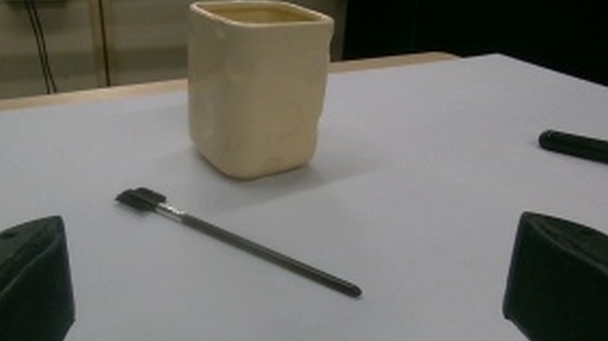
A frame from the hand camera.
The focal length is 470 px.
How much distance separates the camera from the thin black comb-headed brush at (145, 199)?
About 30.4 cm.
How much distance separates the camera from the cup?
About 27.9 cm.
I'd like to know the distance between the cup at (259, 39) and the thin black comb-headed brush at (145, 199).
About 12.3 cm.
What does the cup measure lengthwise?
About 13.5 cm.
Any idea how wide the cup is?
About 9.6 cm.
